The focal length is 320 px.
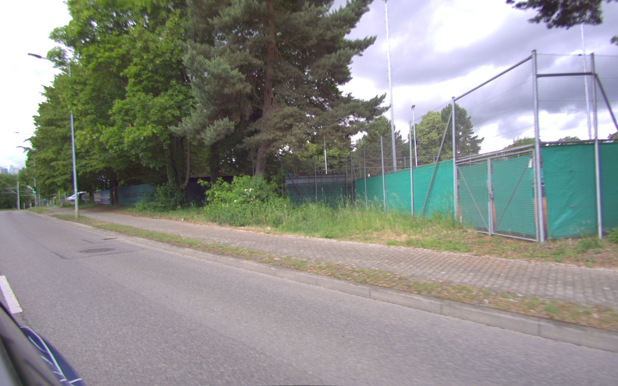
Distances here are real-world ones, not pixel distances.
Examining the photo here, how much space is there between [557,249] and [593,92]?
3725mm

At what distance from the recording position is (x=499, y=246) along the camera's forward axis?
686cm

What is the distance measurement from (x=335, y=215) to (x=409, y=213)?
2.77m

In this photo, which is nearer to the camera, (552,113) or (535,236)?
(552,113)

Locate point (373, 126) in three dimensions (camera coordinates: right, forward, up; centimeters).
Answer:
(318, 1486, 294)

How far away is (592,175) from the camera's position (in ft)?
22.8

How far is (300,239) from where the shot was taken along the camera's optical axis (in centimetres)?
900

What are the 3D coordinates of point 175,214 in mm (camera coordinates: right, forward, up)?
(-7341, 18380, -1249)

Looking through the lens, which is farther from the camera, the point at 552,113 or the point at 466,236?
the point at 466,236

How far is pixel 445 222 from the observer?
979 cm

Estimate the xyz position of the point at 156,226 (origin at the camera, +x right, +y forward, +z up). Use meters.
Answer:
(-6.57, 14.24, -1.48)

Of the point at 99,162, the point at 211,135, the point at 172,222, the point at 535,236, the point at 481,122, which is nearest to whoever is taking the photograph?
the point at 535,236

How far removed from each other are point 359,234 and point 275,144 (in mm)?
6400

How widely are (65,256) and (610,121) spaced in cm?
1317

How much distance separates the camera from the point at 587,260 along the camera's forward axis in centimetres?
545

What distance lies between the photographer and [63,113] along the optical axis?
27497 millimetres

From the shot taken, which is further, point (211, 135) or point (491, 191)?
point (211, 135)

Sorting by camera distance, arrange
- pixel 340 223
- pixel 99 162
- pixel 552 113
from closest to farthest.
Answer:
pixel 552 113 → pixel 340 223 → pixel 99 162

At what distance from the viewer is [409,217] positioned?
12.2 metres

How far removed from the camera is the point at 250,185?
13960mm

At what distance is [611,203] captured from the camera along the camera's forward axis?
7.06 m

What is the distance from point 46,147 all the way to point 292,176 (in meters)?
22.9

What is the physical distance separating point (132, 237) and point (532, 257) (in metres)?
11.3
